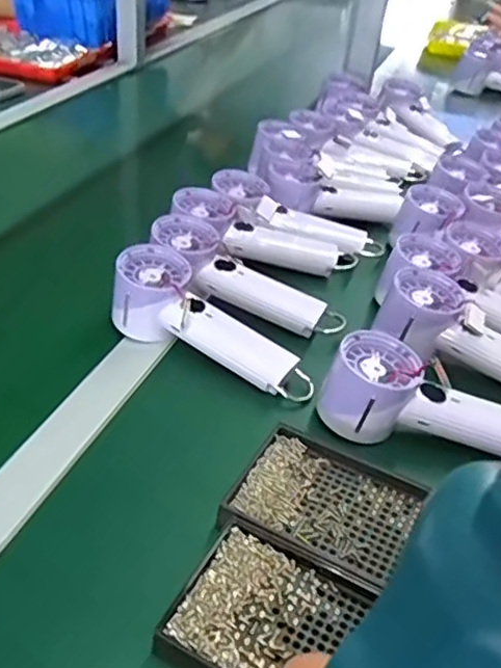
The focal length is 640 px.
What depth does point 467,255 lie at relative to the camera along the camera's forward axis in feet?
1.999

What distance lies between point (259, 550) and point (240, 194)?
42.4 cm

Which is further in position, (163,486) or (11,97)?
(11,97)

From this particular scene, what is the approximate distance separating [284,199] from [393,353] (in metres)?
0.275

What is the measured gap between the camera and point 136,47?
1180mm

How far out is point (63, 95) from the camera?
109.3 centimetres

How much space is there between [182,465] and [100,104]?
0.852m

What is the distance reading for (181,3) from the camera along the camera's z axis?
5.490 ft

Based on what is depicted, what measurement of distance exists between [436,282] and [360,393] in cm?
16.9

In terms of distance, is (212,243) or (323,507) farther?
(212,243)

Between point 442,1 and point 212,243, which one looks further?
point 442,1

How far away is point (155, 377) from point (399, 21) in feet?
7.820

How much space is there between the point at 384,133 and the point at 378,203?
7.84 inches

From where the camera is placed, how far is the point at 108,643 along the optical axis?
46.3cm

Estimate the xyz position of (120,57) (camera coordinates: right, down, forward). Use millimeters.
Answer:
(-238, -503, 1182)

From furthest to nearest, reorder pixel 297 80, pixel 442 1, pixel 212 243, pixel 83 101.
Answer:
pixel 442 1 → pixel 297 80 → pixel 83 101 → pixel 212 243

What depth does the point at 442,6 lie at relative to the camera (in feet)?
8.403

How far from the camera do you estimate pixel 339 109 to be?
3.024 ft

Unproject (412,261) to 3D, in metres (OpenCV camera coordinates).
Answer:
(0.154, -0.069, 0.621)

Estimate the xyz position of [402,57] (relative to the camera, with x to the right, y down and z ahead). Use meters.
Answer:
(0.585, -1.063, 2.542)

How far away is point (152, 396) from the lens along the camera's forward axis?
0.539 metres

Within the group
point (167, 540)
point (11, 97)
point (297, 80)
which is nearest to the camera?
point (167, 540)

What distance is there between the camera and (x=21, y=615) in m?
0.443
